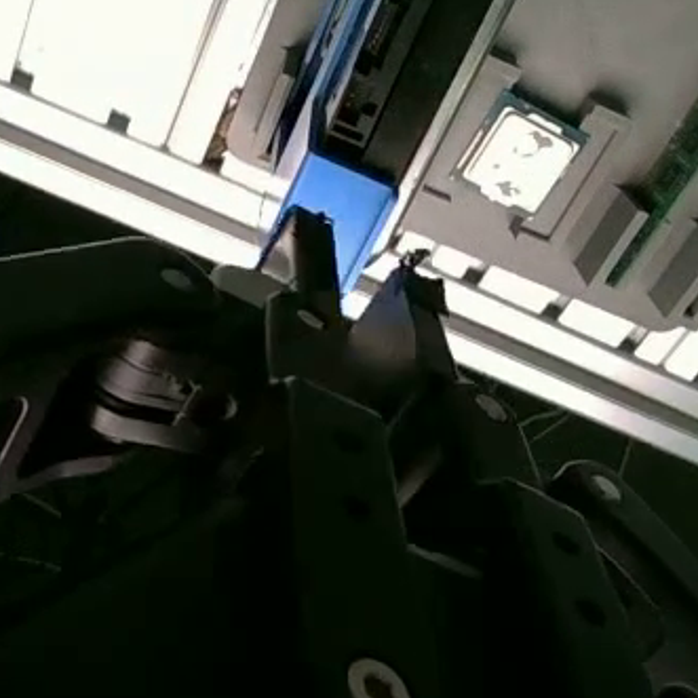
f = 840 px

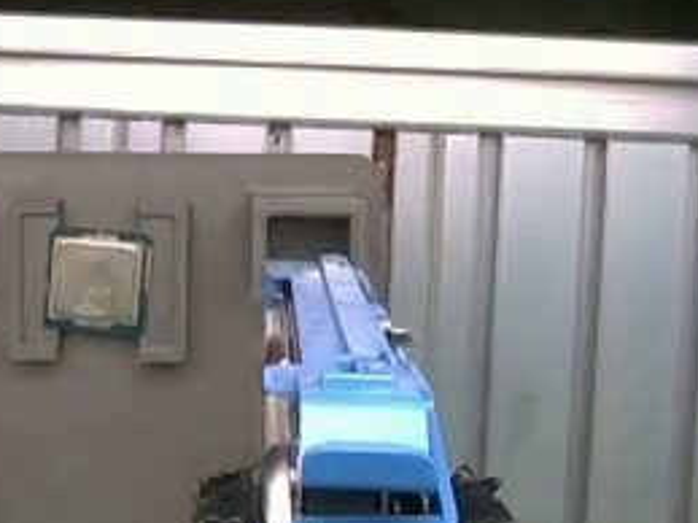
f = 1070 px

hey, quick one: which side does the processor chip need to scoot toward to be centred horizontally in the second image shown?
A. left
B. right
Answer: B.
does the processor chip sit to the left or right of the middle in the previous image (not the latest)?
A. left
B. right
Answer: B.
